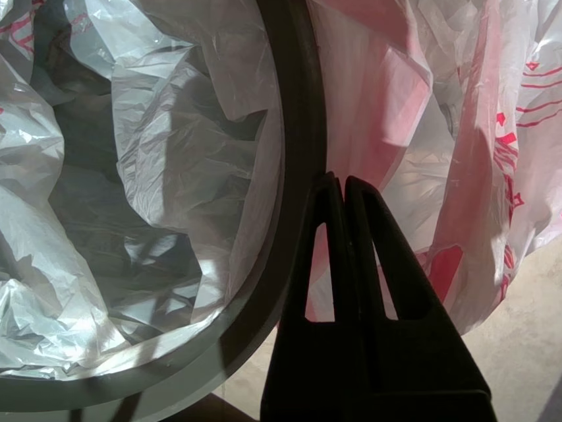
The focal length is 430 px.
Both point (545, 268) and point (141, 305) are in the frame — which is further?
point (545, 268)

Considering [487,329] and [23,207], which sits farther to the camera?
[487,329]

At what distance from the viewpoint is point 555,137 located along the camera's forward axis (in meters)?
0.216

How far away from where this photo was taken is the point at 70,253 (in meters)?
0.195

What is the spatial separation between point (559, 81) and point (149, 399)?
28.1cm

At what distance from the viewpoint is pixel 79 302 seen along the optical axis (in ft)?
0.628

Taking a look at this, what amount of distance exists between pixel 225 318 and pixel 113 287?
0.065 m

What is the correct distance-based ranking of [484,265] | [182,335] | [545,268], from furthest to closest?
[545,268] → [182,335] → [484,265]

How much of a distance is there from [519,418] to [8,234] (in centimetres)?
71.8

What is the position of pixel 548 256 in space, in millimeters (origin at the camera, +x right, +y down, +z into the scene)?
(320, 54, 487)

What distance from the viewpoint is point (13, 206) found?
197 millimetres

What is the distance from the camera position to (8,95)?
21.8 centimetres

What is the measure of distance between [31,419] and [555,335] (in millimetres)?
600

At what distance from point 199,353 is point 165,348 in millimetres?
22

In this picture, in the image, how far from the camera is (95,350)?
7.55 inches

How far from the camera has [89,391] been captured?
0.186 metres

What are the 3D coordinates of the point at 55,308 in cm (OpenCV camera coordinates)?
(-9.7, 4.2, 19.1)

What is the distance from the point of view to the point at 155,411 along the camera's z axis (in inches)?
6.91

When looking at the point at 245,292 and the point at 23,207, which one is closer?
the point at 245,292

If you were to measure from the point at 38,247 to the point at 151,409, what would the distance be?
85 millimetres

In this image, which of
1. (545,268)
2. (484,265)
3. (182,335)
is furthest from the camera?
(545,268)

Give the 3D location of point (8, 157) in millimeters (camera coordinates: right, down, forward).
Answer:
(-126, -25, 206)

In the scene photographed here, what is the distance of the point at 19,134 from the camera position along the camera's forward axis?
0.210 meters
